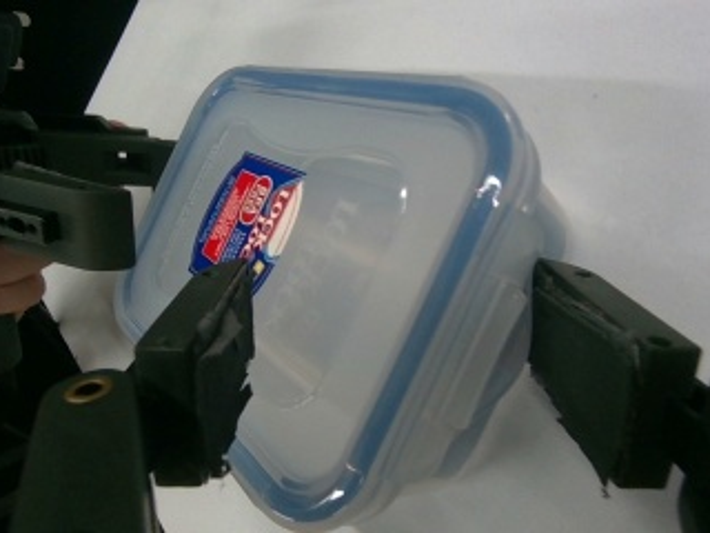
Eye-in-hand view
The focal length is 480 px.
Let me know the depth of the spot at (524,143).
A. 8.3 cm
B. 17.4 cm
A. 8.3 cm
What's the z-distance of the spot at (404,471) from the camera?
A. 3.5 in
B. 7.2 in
A. 3.5 in
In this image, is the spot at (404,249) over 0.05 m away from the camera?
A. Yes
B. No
A. Yes
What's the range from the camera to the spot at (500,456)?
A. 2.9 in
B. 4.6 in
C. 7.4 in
B. 4.6 in
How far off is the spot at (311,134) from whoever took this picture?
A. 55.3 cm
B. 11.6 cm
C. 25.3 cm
B. 11.6 cm
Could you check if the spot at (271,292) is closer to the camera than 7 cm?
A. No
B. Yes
A. No
